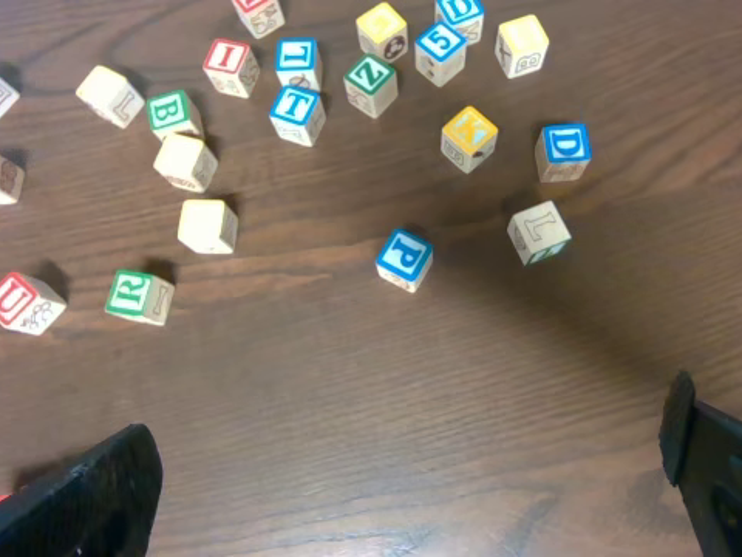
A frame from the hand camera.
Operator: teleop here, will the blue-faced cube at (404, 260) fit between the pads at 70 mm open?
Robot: yes
